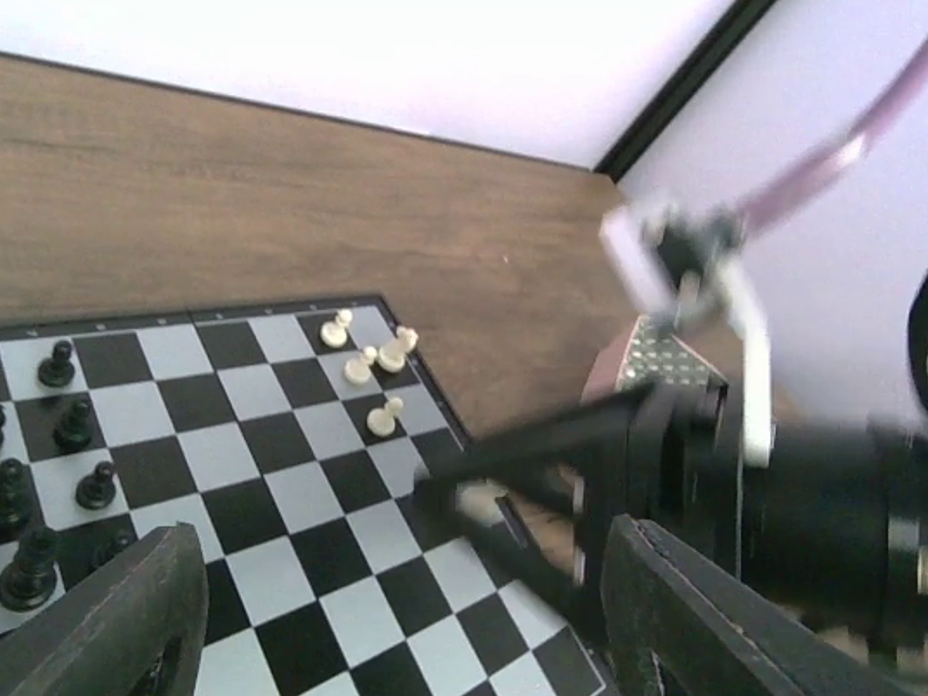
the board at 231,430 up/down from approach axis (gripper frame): Down 5 inches
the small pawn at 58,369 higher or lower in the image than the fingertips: Higher
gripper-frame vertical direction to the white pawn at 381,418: Down
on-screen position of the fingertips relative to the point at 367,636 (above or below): Above
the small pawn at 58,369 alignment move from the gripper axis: Left 6 inches, then down 3 inches
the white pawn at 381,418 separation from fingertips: 11 inches
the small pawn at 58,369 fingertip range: 10 inches
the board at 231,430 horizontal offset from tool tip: Left 3 inches
